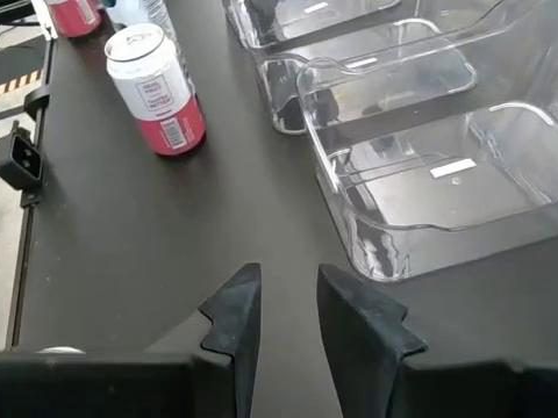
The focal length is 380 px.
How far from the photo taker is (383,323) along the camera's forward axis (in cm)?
7.0

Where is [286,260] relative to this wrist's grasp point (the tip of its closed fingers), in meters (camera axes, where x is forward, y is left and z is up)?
(0.218, -0.003, -0.026)

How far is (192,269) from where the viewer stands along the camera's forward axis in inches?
13.08

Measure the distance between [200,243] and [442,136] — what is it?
0.257 meters

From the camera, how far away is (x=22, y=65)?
2019mm

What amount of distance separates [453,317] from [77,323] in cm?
30.7

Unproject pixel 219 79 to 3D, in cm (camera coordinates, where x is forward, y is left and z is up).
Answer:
(47.8, 7.7, 16.5)

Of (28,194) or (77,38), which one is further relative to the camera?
(77,38)

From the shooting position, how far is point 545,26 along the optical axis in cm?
34.2

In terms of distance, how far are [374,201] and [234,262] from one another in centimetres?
13.9

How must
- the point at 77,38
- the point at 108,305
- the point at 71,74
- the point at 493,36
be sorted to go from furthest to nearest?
1. the point at 77,38
2. the point at 71,74
3. the point at 493,36
4. the point at 108,305

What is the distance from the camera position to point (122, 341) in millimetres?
302

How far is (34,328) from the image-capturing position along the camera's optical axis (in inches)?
12.45

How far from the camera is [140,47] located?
31.9cm

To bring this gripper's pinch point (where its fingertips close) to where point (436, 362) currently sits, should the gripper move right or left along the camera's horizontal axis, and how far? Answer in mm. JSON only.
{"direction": "right", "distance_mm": 20}

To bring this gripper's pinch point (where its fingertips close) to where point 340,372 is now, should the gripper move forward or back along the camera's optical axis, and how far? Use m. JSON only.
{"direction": "back", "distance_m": 0.023}

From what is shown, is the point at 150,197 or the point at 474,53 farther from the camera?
the point at 474,53

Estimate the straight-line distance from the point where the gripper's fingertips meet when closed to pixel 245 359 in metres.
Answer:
0.043

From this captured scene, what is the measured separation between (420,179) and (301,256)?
0.436 feet

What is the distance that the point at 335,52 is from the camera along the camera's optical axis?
0.476 meters

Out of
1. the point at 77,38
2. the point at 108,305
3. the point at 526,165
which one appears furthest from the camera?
the point at 77,38

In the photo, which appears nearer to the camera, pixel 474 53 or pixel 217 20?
pixel 474 53

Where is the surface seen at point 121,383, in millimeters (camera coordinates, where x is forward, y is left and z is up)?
(34, 15, -16)

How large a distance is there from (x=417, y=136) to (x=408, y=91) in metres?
0.068

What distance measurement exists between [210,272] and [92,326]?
11.1 cm

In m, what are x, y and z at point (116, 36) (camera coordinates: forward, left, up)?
(0.334, 0.148, 0.158)

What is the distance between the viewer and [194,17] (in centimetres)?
56.8
